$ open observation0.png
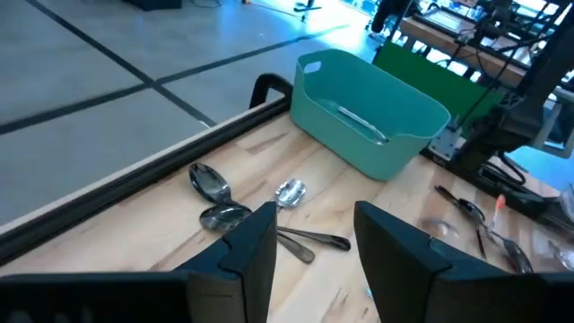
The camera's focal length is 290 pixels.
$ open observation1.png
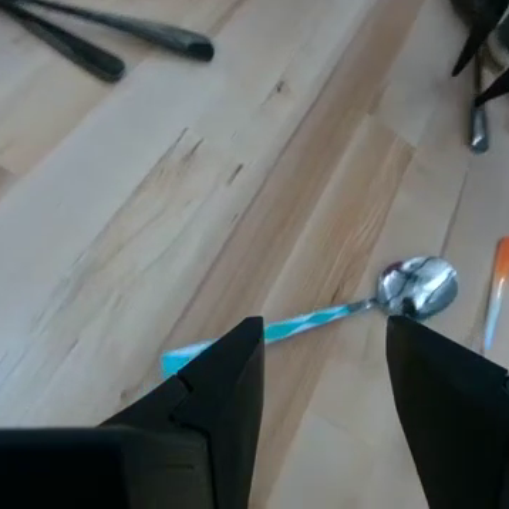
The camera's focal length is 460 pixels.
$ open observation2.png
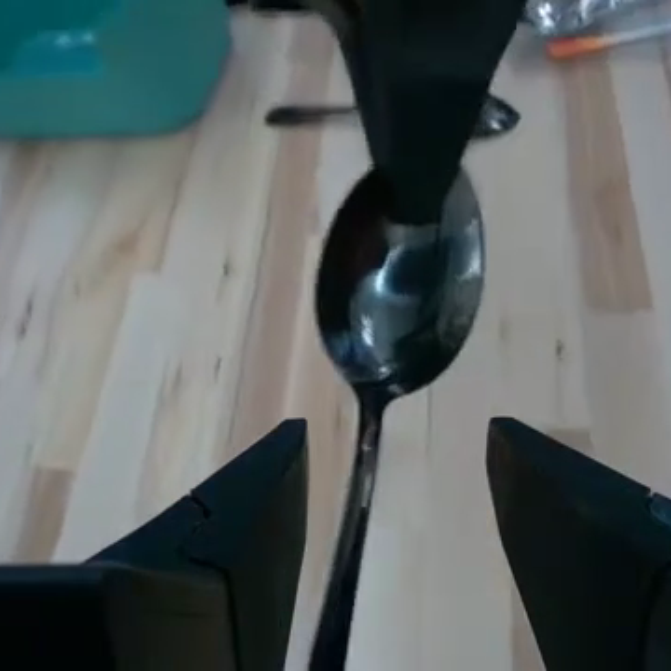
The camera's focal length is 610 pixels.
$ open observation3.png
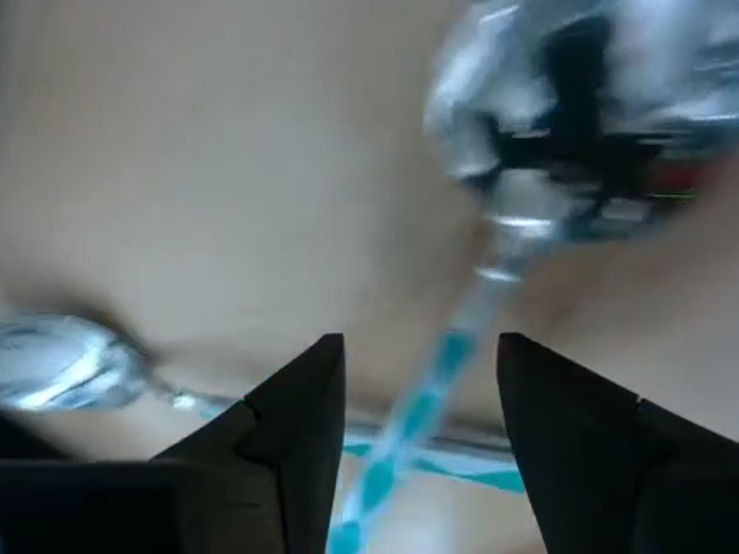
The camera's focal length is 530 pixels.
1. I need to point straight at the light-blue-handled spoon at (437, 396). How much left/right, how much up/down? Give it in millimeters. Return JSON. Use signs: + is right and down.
{"right_mm": 5, "down_mm": 15}
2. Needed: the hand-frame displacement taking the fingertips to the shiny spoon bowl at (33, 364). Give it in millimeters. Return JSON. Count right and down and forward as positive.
{"right_mm": -108, "down_mm": 22, "forward_mm": 34}
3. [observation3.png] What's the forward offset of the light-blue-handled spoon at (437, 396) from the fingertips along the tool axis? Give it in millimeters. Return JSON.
{"result_mm": 9}
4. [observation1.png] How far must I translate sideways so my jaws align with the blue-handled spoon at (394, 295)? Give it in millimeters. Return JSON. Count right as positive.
{"right_mm": 53}
